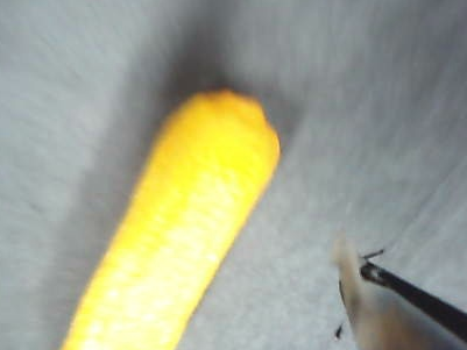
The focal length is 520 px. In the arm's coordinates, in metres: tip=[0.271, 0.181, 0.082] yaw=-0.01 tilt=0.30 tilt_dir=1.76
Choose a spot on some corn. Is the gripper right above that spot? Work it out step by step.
Corn: at (170, 256)
Going straight down, the gripper lands at: (174, 231)
Gap right in the picture ≈ -0.002 m
Gap up in the picture ≈ -0.008 m
Picture right, in the arm's axes = (cos(yaw), sin(yaw)) = (cos(-0.01), sin(-0.01)) = (1.000, -0.010)
Picture up, in the arm's axes = (-sin(yaw), cos(yaw)) = (0.010, 1.000)
Move = gap right × picture right + gap up × picture up = -0.002 × (1.000, -0.010) + (-0.008) × (0.010, 1.000) = (-0.002, -0.008) m
Goal = tip + move = (0.271, 0.181) + (-0.002, -0.008) = (0.269, 0.173) m
Length of the move = √((-0.002)² + (-0.008)²) = 0.008 m
Lined up (within 0.02 m)? 0.008 < 0.02, so yes
